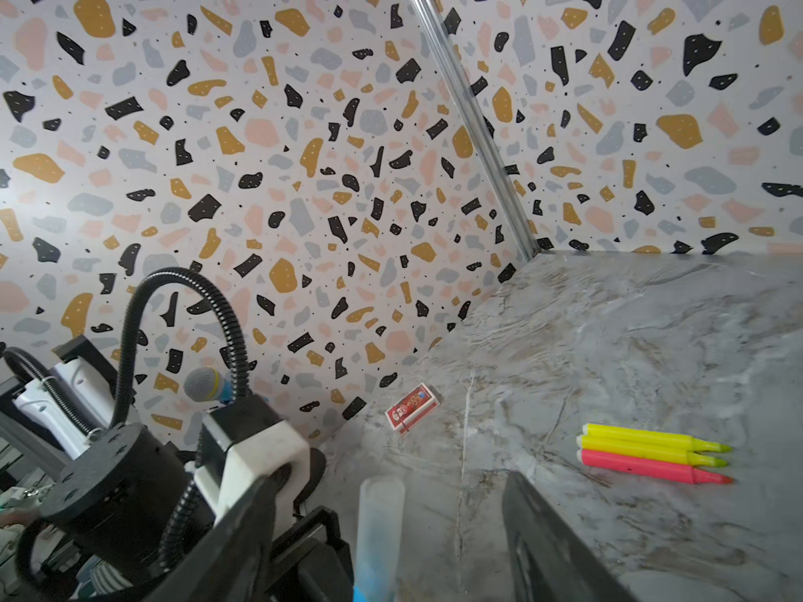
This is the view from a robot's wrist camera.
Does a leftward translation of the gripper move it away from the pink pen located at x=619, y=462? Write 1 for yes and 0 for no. 1
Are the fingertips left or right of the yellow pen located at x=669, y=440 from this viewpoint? left
